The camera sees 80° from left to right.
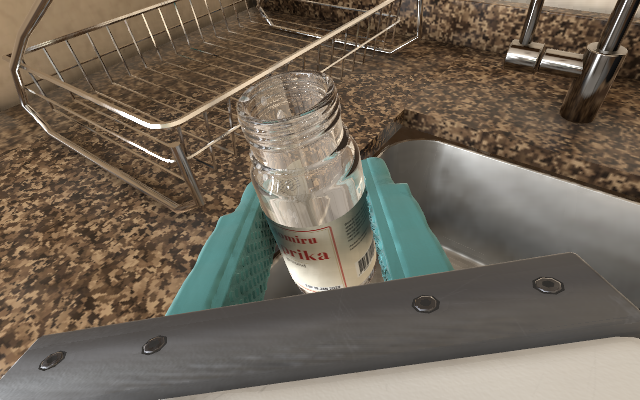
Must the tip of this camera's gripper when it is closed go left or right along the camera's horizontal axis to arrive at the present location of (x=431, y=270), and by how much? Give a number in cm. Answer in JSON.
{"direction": "right", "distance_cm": 2.7}

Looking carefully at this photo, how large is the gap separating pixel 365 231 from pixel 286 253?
3.4cm

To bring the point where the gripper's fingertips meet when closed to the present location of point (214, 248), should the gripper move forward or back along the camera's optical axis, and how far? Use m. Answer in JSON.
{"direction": "back", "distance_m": 0.061}

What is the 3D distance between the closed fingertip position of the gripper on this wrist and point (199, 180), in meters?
0.172

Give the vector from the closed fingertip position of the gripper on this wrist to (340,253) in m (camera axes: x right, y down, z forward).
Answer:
(0.009, 0.026, -0.032)

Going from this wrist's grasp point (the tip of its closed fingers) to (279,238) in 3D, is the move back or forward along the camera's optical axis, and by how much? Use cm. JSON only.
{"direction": "back", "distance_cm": 3.1}

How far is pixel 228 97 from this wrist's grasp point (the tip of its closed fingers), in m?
0.125

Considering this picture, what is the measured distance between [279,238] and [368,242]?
0.039 meters

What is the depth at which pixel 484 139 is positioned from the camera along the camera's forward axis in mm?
359

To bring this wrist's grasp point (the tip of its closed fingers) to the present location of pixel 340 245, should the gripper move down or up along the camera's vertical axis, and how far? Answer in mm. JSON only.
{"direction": "down", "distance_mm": 22}

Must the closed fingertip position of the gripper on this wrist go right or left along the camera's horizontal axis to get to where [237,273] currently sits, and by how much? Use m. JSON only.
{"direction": "left", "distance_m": 0.024}

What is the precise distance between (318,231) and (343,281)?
1.42 inches

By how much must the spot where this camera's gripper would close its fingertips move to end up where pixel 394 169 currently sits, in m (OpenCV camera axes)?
(0.079, -0.028, 0.219)

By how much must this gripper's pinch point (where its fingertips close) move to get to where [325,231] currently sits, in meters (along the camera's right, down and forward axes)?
(0.002, 0.016, -0.043)

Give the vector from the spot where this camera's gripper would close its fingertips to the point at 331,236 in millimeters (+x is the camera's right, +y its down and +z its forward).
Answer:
(5, 18, -41)

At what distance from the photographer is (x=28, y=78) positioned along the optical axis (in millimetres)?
444

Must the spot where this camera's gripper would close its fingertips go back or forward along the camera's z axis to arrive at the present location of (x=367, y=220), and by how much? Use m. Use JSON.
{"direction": "back", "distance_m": 0.028}

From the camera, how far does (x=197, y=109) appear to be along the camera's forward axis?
0.828ft

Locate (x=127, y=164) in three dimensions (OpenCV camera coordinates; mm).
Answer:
(-174, -32, 346)

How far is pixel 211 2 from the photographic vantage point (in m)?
0.602
